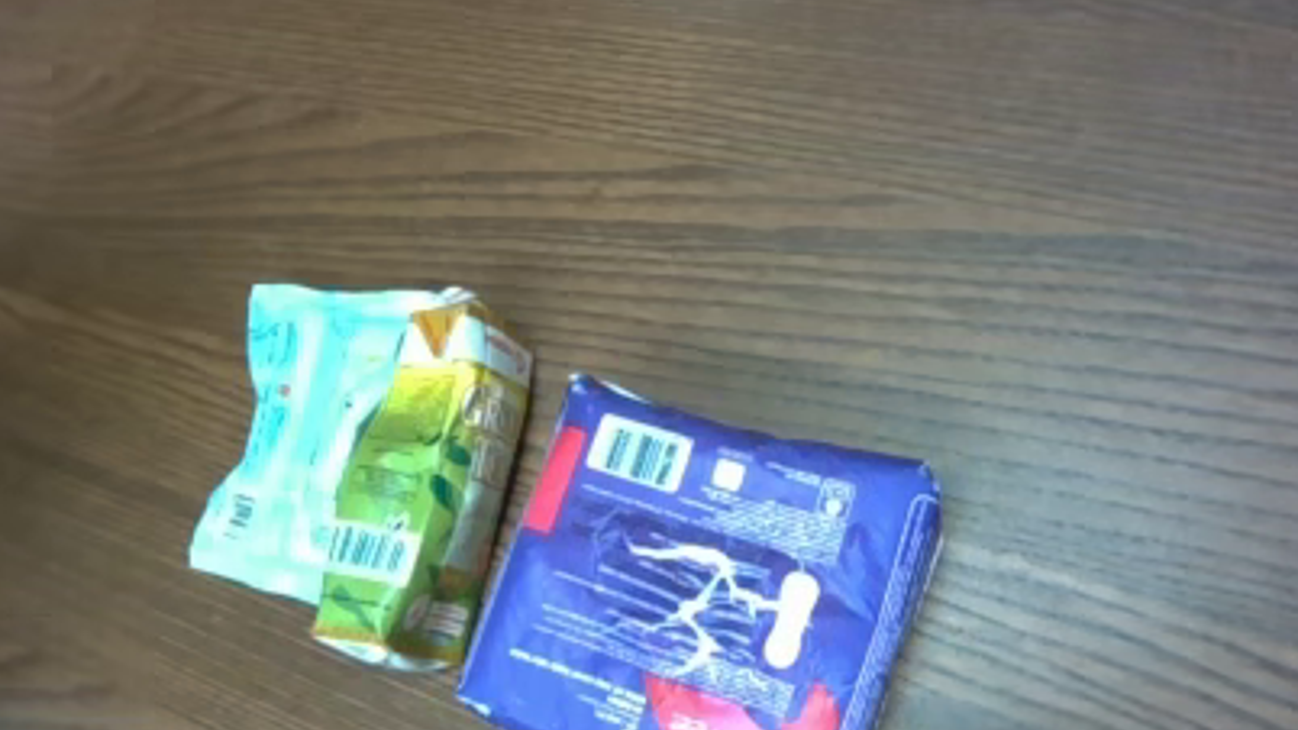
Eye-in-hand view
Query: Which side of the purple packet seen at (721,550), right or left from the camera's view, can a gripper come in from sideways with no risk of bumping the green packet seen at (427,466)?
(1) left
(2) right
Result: 2
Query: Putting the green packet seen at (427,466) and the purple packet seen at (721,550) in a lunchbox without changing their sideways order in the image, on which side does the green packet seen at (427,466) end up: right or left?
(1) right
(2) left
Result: 2
